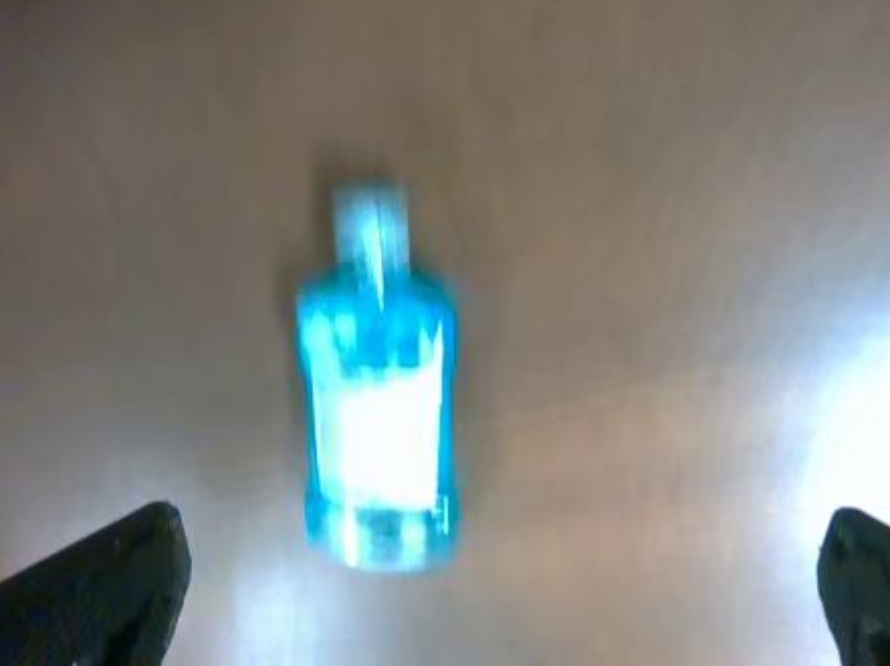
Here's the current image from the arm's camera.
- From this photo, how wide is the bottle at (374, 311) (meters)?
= 0.071
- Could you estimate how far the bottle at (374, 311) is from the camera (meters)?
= 0.306
